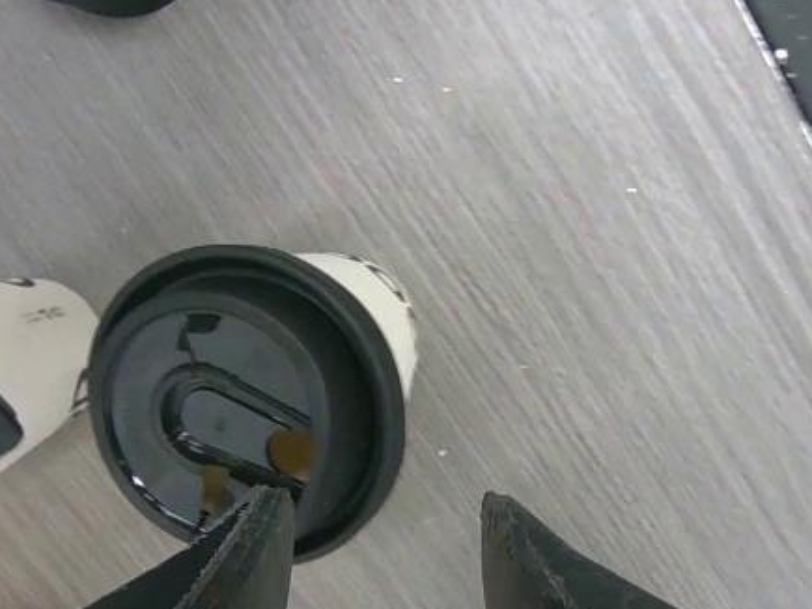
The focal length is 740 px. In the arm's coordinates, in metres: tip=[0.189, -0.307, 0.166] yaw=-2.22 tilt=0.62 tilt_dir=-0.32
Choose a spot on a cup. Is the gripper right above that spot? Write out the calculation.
Cup: pixel (247, 367)
Where the gripper would land: (474, 351)
Gap right in the image ≈ -0.040 m
Gap up in the image ≈ 0.021 m (measured parallel to the ground, though from here the point appears below the landing spot)
Image right, in the arm's axes = (cos(yaw), sin(yaw)) = (cos(-2.22), sin(-2.22)) = (-0.605, -0.797)
Image up, in the arm's axes = (-sin(yaw), cos(yaw)) = (0.797, -0.605)
Move = gap right × image right + gap up × image up = -0.040 × (-0.605, -0.797) + 0.021 × (0.797, -0.605) = (0.041, 0.019) m
New position = tip + move = (0.189, -0.307) + (0.041, 0.019) = (0.230, -0.288) m
Length of the move = √(0.041² + 0.019²) = 0.045 m
Lined up (within 0.02 m)? 0.045 ≥ 0.02, so no
